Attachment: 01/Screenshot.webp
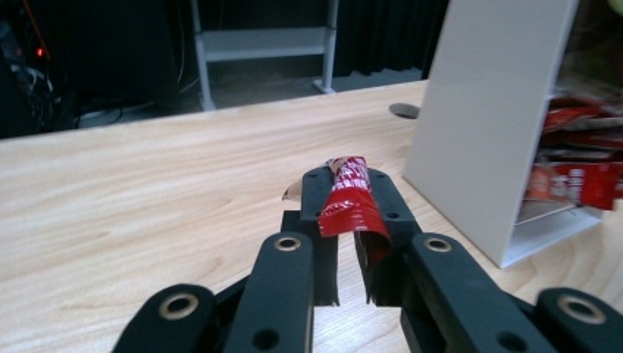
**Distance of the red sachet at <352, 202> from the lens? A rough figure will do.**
83 millimetres

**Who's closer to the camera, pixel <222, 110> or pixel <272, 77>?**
pixel <222, 110>

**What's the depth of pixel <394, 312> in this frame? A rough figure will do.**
212 millimetres

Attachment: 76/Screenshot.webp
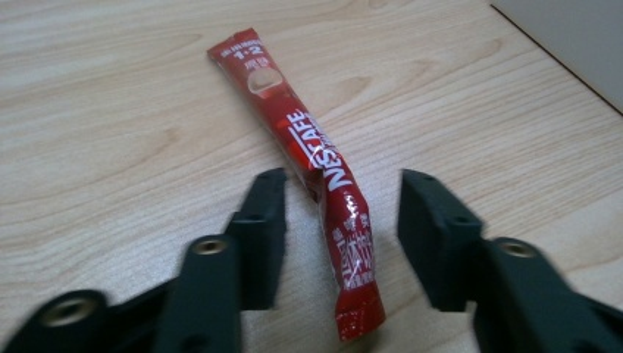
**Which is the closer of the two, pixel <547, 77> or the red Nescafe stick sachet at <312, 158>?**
the red Nescafe stick sachet at <312, 158>

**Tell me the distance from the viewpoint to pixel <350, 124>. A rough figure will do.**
141 millimetres

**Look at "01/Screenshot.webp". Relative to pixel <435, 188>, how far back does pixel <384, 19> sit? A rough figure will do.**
1851 millimetres

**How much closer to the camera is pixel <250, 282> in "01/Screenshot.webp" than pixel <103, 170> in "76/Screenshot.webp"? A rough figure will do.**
64 millimetres

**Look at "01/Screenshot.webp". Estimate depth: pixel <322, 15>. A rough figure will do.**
1803 millimetres

